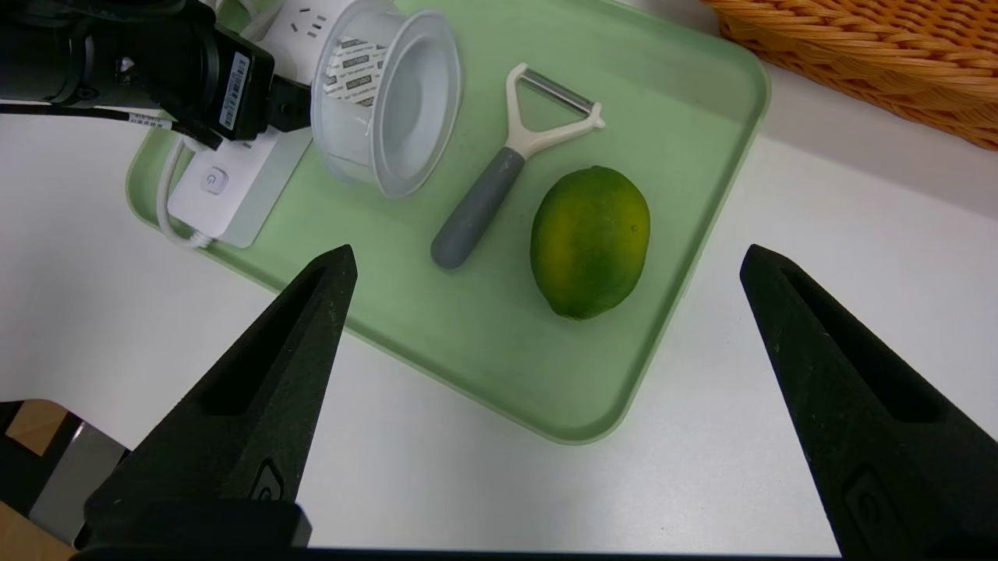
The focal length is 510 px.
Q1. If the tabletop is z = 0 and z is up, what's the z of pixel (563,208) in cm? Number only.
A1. 6.2

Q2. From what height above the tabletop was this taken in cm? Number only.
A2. 31.8

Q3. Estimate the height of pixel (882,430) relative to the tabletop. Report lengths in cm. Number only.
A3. 23.9

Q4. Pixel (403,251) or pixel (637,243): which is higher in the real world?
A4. pixel (637,243)

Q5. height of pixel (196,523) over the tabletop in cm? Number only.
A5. 26.5

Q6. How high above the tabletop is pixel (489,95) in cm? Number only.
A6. 0.0

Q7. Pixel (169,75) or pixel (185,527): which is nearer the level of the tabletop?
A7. pixel (169,75)

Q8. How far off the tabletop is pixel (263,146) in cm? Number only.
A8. 3.2

